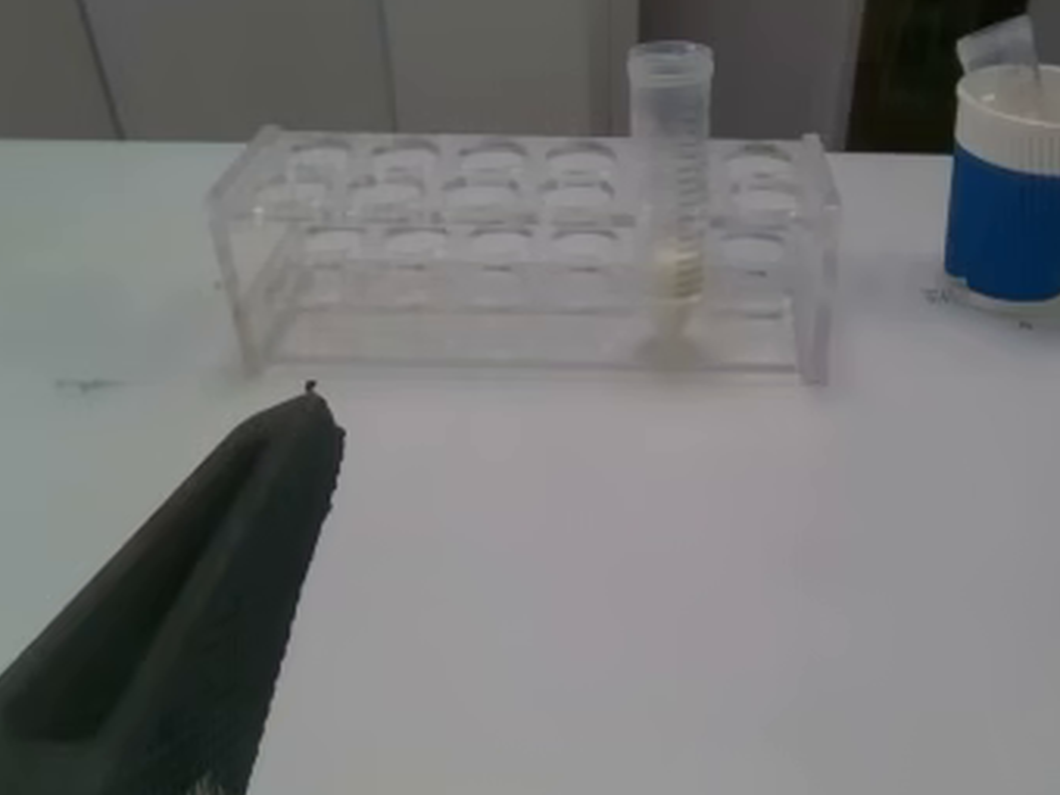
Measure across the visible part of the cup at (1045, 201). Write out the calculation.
True size ≈ 10.1 cm
Edges: (1037, 304), (1056, 68)
Size in the image = √((1056 − 1037)² + (304 − 68)²) = 237 px
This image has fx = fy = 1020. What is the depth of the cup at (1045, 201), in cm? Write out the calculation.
Distance from the camera = focal length × true size / size in the image = 1020 × 10.1 / 237 = 43.5 cm
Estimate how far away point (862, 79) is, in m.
2.669
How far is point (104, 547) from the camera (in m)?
0.335
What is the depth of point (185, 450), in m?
0.377
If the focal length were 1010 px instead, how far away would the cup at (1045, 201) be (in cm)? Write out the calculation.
Distance from the camera = focal length × true size / size in the image = 1010 × 10.1 / 237 = 43.0 cm
